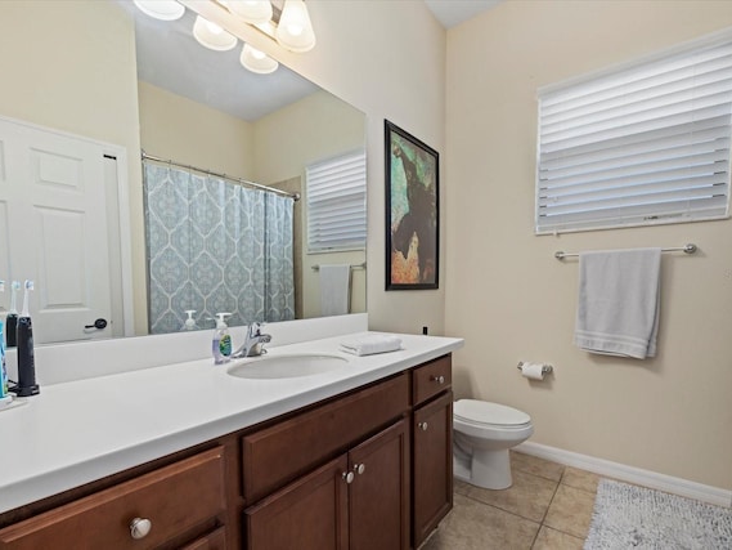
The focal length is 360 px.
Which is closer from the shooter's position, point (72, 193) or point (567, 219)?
point (72, 193)

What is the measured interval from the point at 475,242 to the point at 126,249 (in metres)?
2.03

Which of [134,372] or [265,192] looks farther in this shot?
[265,192]

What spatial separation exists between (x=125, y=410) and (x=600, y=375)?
225cm

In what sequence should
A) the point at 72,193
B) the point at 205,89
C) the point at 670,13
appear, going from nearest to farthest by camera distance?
the point at 72,193 → the point at 205,89 → the point at 670,13

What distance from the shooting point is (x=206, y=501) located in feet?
2.11

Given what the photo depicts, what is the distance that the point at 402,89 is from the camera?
2.14 meters

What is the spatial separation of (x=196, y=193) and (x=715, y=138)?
7.73 ft

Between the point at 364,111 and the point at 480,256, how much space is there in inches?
47.7

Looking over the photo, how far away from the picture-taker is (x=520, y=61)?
2.26 meters

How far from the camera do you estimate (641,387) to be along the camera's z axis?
6.26ft

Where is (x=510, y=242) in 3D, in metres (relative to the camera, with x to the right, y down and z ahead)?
(0.93, -0.21, 2.30)

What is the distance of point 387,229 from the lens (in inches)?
79.9

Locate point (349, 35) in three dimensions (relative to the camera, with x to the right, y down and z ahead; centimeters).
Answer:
(-9, -120, 178)

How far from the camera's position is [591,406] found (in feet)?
6.72

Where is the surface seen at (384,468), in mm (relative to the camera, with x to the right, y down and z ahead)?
(56, 605, 1116)

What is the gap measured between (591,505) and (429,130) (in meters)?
2.28

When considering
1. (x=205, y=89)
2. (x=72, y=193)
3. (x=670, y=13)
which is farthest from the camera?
(x=670, y=13)

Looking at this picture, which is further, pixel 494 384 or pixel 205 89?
pixel 494 384

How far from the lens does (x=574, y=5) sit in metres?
2.07

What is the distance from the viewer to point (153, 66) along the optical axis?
43.6 inches

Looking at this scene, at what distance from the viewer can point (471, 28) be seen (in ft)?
8.01

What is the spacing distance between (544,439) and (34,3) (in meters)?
2.88
